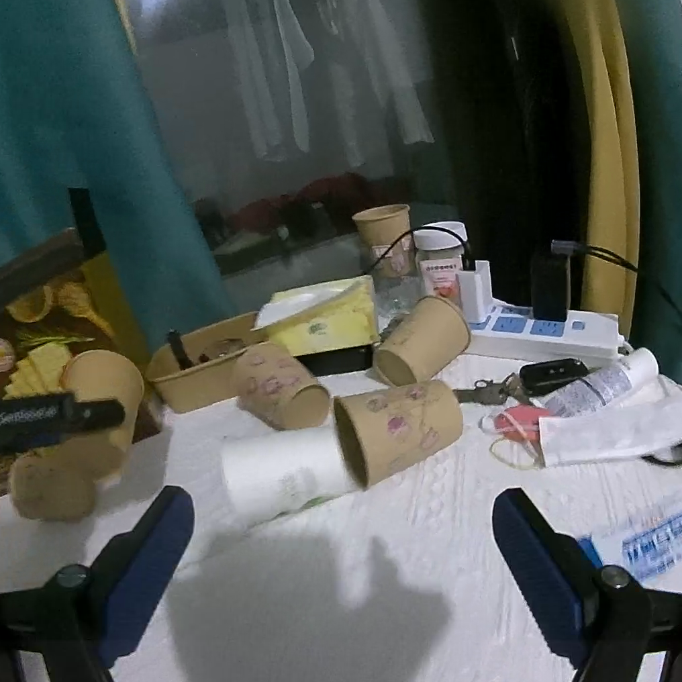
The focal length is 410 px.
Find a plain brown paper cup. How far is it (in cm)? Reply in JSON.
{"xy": [429, 339], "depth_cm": 38.8}
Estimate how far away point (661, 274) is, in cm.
65.1
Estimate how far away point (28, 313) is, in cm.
35.0
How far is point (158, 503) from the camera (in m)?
0.098
